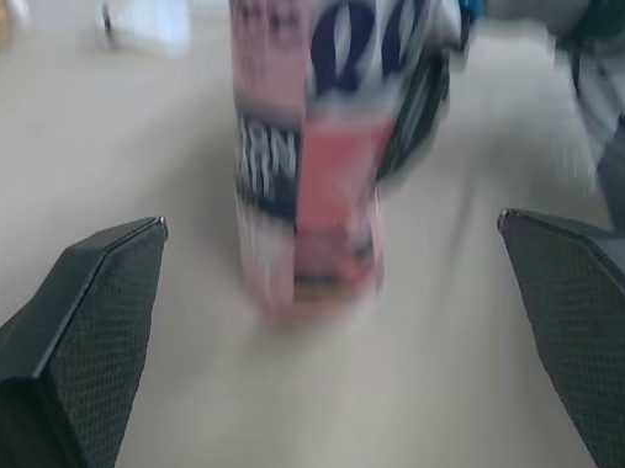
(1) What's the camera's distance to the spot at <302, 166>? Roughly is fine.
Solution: About 6 inches from the camera.
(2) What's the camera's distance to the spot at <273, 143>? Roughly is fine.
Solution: About 6 inches from the camera.
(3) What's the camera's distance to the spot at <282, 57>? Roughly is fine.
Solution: About 5 inches from the camera.
